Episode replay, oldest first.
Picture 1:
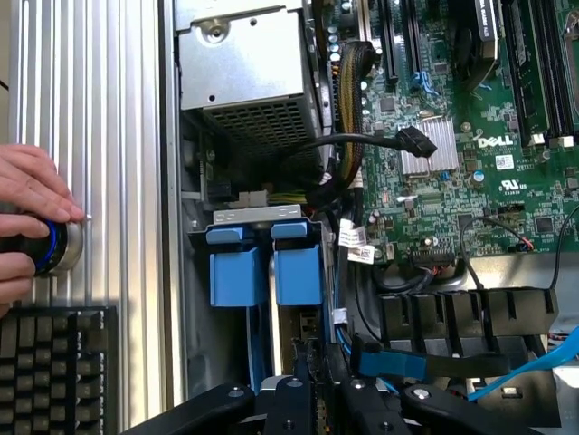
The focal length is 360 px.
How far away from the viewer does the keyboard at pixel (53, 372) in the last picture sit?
31.7 centimeters
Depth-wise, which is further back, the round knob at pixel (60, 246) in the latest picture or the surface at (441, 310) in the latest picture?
the round knob at pixel (60, 246) in the latest picture
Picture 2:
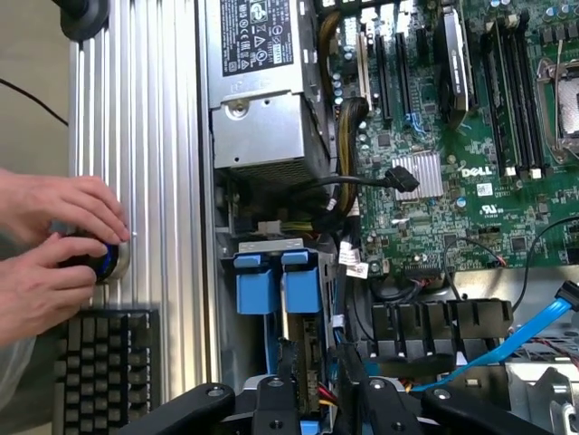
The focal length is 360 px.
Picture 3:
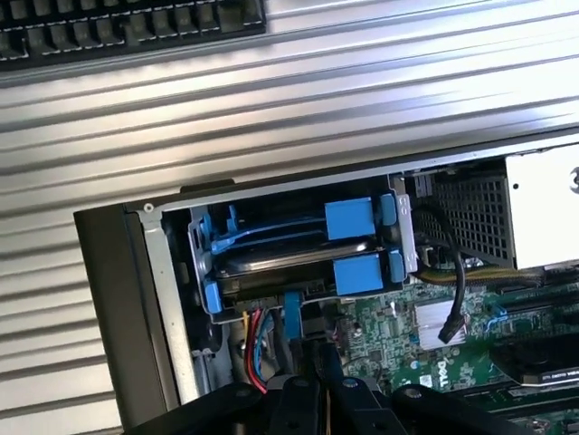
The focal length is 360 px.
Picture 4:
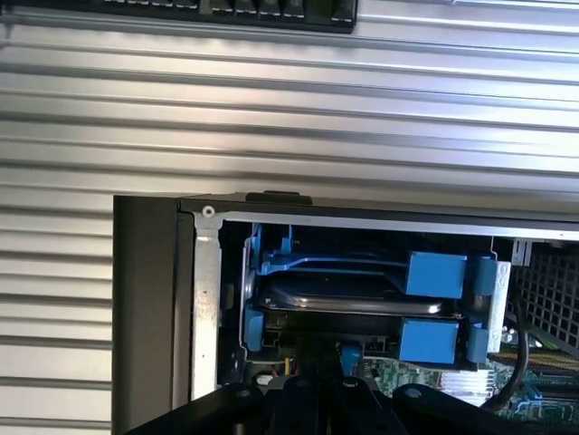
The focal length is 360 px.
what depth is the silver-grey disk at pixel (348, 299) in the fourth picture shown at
17.4 centimeters
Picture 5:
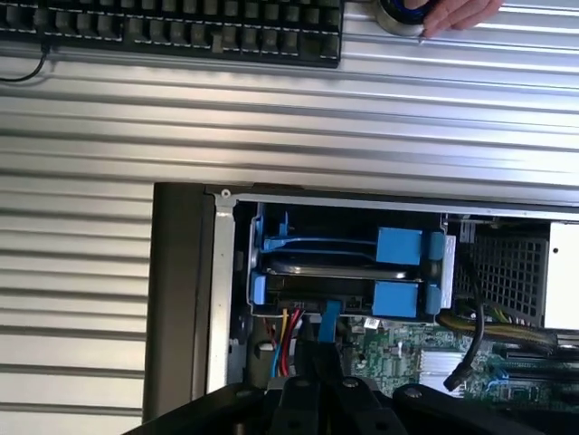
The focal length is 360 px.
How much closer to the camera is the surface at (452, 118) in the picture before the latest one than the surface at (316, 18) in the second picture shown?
4.9 centimeters
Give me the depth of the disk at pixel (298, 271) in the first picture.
17.0 centimeters
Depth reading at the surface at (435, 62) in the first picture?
30.7 centimeters
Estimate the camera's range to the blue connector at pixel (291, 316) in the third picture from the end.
19.5 centimeters
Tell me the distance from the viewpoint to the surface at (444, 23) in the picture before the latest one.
30.8 centimeters
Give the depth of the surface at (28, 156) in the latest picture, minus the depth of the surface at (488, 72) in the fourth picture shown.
5.2 centimeters
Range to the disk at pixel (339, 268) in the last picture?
22.2 centimeters
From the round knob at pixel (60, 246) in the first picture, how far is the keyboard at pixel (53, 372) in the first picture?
11.6 centimeters
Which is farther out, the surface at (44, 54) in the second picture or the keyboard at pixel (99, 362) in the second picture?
the surface at (44, 54) in the second picture
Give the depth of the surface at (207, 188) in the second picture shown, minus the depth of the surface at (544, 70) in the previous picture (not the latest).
-7.7 centimeters
